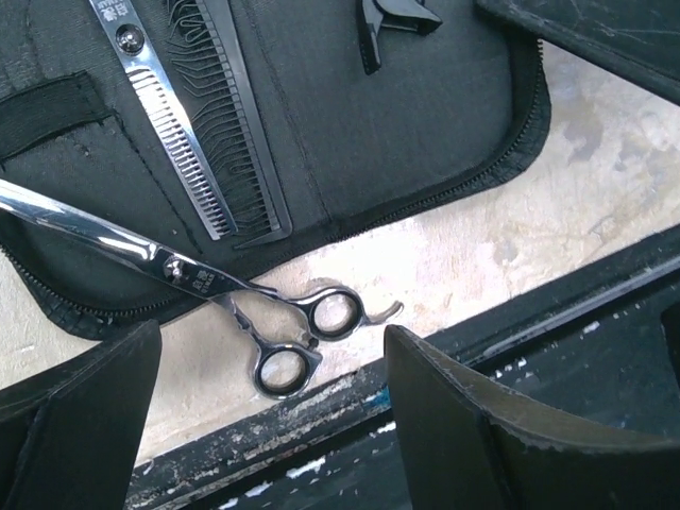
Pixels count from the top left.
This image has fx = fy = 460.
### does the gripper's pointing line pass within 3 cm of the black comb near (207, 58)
No.

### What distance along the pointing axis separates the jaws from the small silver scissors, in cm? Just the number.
2.2

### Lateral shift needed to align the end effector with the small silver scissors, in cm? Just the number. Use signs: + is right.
-4.7

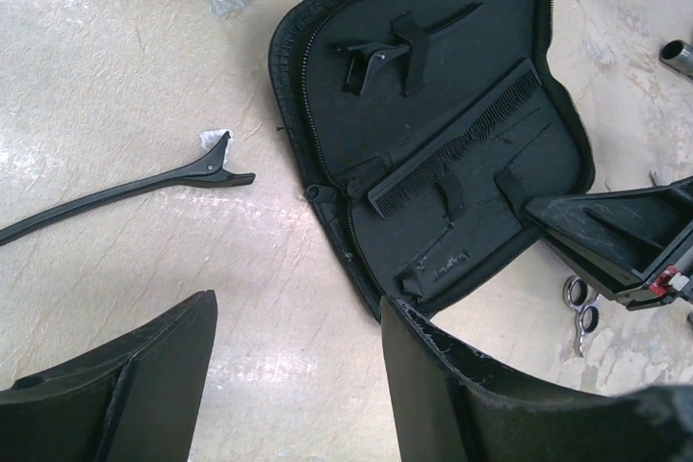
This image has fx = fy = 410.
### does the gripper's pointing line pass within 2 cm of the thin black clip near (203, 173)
No.

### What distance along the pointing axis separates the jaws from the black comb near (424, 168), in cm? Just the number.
11.7

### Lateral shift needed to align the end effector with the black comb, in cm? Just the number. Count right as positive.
+7.3

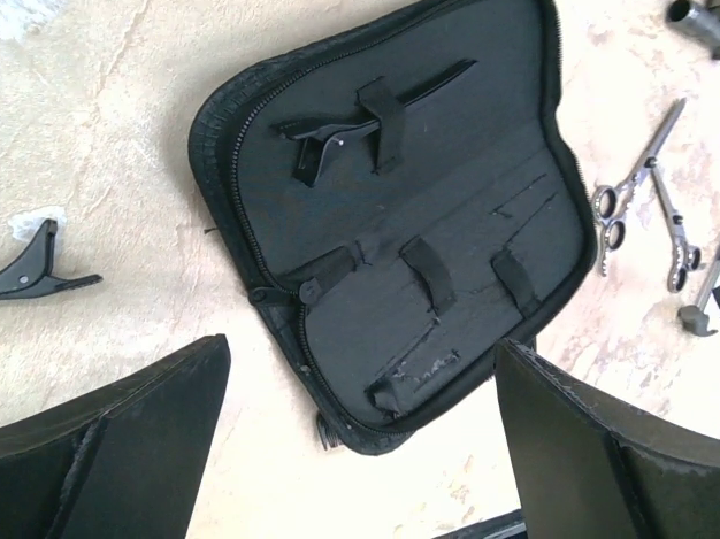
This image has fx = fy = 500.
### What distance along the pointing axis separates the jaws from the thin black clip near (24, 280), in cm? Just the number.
2.1

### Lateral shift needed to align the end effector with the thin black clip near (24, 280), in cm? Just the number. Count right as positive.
-10.9

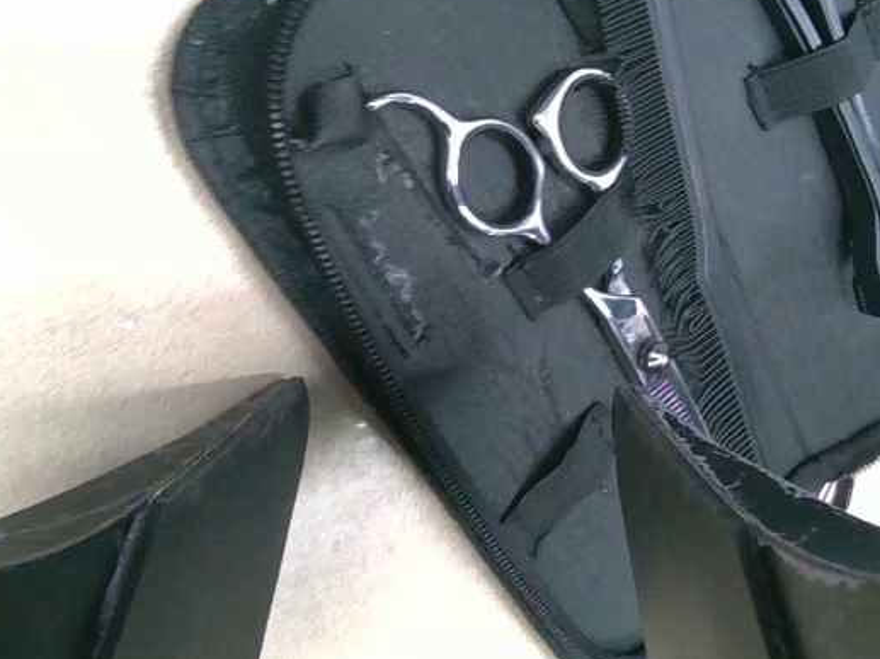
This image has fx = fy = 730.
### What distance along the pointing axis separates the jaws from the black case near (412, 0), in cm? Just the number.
5.8

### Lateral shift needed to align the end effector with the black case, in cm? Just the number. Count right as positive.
-0.9

